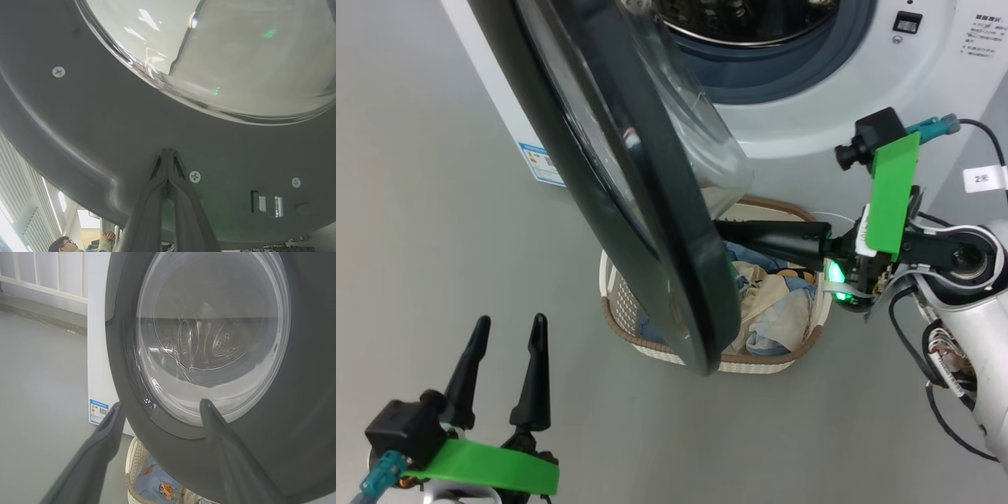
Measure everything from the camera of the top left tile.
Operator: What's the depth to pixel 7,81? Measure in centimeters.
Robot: 9.4 cm
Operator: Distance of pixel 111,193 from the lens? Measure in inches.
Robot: 3.7 in
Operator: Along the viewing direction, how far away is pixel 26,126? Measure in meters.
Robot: 0.094 m
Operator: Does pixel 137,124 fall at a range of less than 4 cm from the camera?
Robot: No
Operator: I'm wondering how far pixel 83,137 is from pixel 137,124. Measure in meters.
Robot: 0.032 m
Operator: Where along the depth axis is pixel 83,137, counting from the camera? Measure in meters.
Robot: 0.096 m
